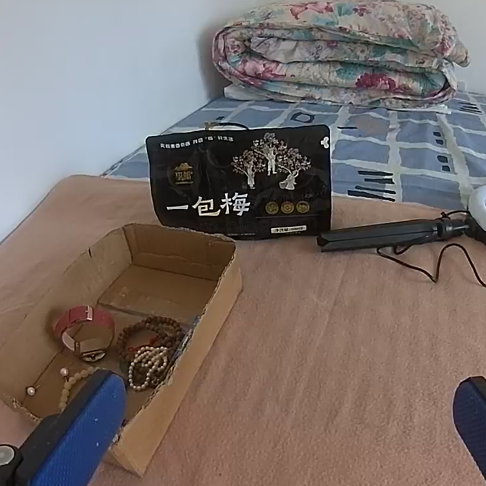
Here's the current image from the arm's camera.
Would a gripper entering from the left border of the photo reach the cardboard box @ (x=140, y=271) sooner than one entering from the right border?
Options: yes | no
yes

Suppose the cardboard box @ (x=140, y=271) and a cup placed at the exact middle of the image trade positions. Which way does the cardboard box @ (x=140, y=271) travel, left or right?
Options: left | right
right

